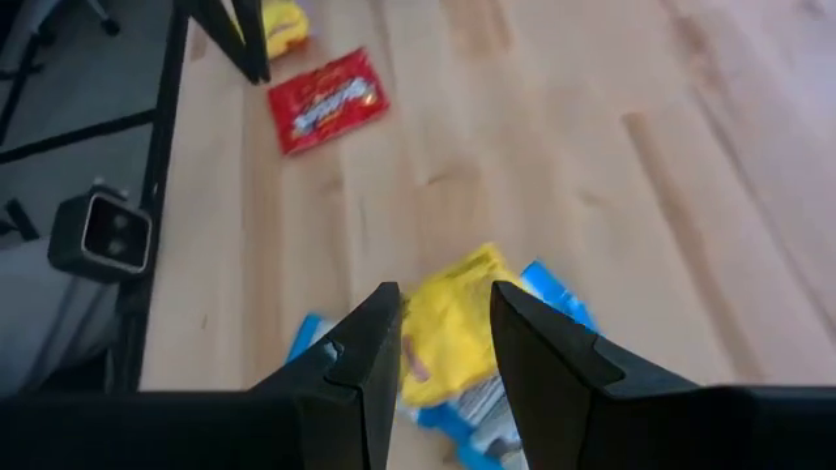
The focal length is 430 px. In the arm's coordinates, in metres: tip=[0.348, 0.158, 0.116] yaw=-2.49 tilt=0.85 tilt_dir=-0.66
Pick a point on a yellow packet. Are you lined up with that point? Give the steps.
Yellow packet: pixel (450, 325)
Spot straight below the gripper: (505, 369)
Error right in the picture ~ -0.020 m
Error up in the picture ~ 0.017 m
Picture right, in the arm's axes = (cos(yaw), sin(yaw)) = (cos(-2.49), sin(-2.49)) = (-0.795, -0.606)
Picture up, in the arm's axes = (-sin(yaw), cos(yaw)) = (0.606, -0.795)
Move = error right * picture right + error up * picture up = -0.020 * (-0.795, -0.606) + 0.017 * (0.606, -0.795) = (0.026, -0.001) m
Target = tip + move = (0.348, 0.158) + (0.026, -0.001) = (0.374, 0.157) m
Length of the move = sqrt(0.026**2 + (-0.001)**2) = 0.026 m
Lined up (within 0.02 m)? 0.026 >= 0.02, so no
